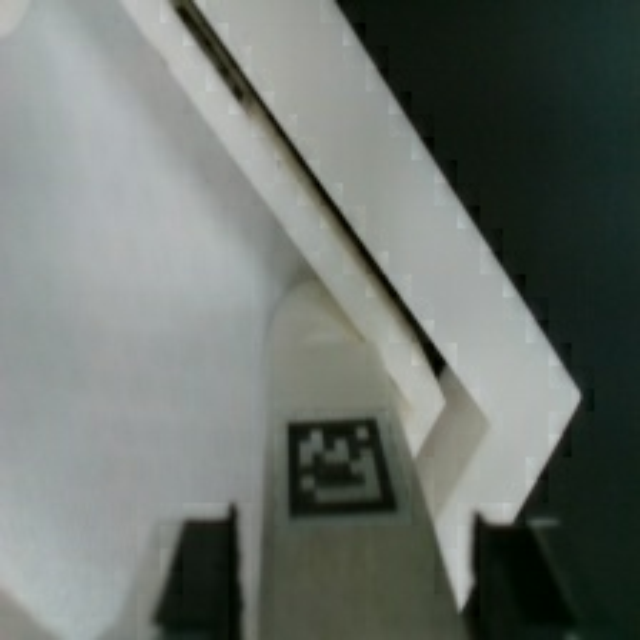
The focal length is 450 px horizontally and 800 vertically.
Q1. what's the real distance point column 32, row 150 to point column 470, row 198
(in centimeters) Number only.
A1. 13.0

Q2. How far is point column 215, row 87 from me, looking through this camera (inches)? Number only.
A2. 4.0

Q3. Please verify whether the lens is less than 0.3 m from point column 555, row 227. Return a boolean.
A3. True

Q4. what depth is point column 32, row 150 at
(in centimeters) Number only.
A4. 12.6

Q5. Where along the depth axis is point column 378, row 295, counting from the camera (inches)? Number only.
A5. 4.7

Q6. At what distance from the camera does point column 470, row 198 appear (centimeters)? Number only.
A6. 14.6

